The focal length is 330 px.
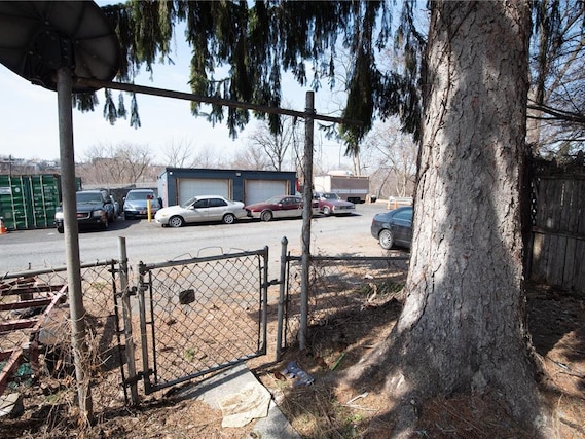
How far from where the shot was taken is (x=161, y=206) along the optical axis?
20.6 metres

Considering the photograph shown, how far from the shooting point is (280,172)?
70.0 ft

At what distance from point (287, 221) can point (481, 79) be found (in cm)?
1517

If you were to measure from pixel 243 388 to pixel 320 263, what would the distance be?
58.3 inches

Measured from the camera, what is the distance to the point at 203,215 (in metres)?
15.4

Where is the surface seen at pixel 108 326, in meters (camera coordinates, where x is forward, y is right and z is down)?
(4.15, -2.31, 1.34)

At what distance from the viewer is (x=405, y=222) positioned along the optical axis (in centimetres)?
917

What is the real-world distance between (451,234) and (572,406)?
51.9 inches

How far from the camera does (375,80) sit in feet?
14.2

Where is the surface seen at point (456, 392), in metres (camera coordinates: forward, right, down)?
(2.17, 1.09, 1.15)

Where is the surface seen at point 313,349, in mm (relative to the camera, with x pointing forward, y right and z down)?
(3187, 200, 1257)

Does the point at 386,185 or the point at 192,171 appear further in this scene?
the point at 386,185

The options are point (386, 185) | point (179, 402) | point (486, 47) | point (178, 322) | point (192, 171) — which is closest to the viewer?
point (486, 47)

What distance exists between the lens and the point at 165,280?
239 inches

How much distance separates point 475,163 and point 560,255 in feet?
14.1

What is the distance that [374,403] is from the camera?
228 centimetres

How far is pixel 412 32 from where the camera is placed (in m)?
4.40

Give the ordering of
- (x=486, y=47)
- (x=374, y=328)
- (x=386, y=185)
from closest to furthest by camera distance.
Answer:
(x=486, y=47) < (x=374, y=328) < (x=386, y=185)

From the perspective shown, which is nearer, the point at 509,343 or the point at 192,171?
the point at 509,343

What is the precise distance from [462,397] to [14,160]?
2798 inches

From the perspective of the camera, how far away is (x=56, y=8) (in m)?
1.90

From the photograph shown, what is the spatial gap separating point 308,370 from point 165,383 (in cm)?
120

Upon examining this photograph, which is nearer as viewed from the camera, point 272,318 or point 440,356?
point 440,356
